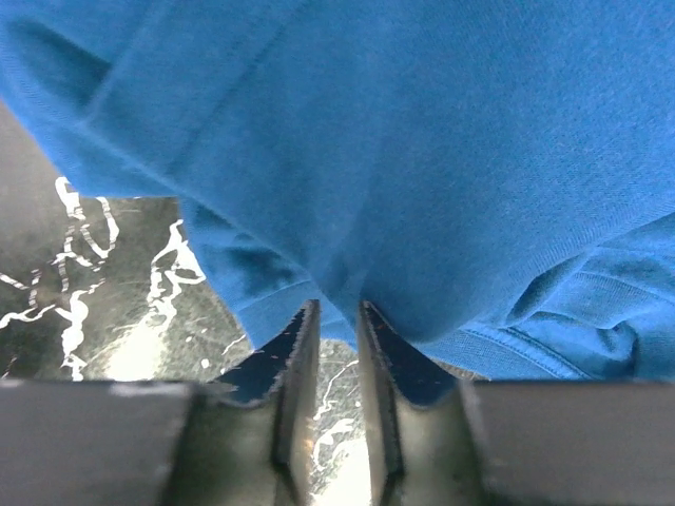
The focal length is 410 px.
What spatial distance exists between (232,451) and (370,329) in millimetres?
67

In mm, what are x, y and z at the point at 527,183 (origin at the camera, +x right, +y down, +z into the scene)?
(40, -16, 89)

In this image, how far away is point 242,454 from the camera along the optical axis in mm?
53

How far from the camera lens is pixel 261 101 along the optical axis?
0.113m

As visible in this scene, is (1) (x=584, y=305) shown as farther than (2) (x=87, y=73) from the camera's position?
Yes

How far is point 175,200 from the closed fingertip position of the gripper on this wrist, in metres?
0.083

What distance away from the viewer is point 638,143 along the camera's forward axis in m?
0.084

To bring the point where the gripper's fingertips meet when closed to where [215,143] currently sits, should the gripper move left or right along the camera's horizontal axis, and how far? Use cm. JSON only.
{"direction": "left", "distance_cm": 3.4}

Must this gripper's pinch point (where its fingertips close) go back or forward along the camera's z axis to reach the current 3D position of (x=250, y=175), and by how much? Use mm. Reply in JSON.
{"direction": "back", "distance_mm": 26}

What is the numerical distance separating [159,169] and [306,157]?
0.137ft

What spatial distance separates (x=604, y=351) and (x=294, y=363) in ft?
0.516

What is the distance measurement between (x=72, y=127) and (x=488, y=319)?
14.8cm

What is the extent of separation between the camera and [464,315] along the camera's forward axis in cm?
10.6

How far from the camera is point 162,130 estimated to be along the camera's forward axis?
11.1 centimetres

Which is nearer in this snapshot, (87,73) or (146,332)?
(87,73)

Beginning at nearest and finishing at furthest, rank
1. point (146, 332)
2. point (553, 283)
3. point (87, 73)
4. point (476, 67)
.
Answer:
point (476, 67) → point (87, 73) → point (553, 283) → point (146, 332)

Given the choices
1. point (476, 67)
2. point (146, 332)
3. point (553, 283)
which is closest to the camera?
point (476, 67)

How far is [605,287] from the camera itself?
16.5 cm

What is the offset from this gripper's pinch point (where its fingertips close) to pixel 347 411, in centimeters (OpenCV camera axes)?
(0.5, 5.9, 6.1)

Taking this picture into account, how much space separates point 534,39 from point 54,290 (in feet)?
0.689

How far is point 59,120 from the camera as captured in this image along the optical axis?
0.391 ft

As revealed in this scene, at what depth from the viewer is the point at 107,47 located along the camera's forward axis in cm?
10.4

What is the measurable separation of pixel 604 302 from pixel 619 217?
94mm

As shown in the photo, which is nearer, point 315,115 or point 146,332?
point 315,115

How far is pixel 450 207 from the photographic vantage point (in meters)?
0.098

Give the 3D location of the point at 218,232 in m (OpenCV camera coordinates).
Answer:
(-0.044, -0.009, 0.148)

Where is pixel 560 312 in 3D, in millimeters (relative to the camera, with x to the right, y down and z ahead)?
(93, 23, 174)
